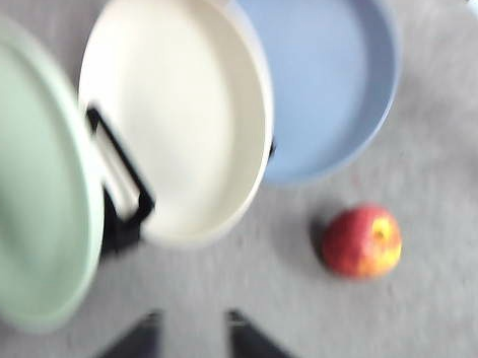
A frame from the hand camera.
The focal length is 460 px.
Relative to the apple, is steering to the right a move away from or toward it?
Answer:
Toward
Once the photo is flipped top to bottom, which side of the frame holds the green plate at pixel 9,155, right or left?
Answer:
Left
